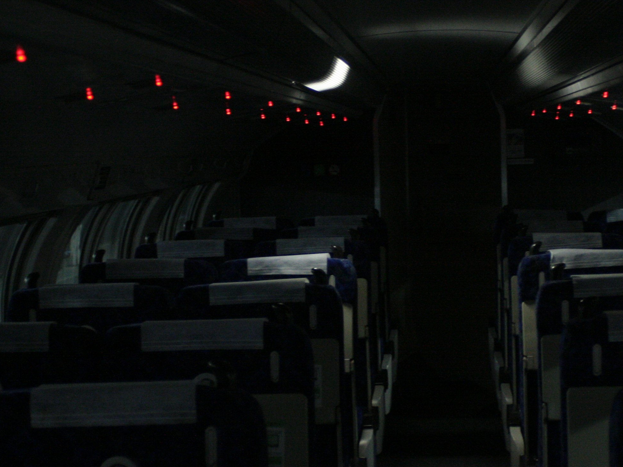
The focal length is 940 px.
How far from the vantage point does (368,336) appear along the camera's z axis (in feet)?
26.3

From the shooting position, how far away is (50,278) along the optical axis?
874 centimetres

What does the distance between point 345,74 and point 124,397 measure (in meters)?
6.74

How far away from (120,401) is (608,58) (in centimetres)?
437

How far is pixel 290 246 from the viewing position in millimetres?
7967

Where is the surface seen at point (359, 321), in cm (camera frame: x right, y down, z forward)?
(35, 64, 681)

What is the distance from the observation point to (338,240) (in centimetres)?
859

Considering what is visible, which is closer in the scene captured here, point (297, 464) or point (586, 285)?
point (297, 464)

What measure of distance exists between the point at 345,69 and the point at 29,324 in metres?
5.58

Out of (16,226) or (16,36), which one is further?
(16,226)

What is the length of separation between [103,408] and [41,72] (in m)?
1.82

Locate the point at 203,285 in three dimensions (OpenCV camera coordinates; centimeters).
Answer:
(-57, 28, 504)

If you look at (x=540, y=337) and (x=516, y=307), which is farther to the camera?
(x=516, y=307)

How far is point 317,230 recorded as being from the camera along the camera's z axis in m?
9.57

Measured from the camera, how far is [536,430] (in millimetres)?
5850

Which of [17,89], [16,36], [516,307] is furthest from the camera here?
[516,307]

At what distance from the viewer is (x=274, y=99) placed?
784 centimetres

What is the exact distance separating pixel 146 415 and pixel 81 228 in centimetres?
835

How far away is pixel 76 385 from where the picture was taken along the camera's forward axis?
274 cm

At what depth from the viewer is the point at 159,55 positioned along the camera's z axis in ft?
14.6

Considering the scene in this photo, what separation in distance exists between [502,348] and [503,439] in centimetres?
115

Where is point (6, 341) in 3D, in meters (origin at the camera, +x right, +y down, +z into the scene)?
(-1.23, 0.44, 3.92)

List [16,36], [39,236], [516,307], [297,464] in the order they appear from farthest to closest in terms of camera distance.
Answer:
[39,236]
[516,307]
[297,464]
[16,36]
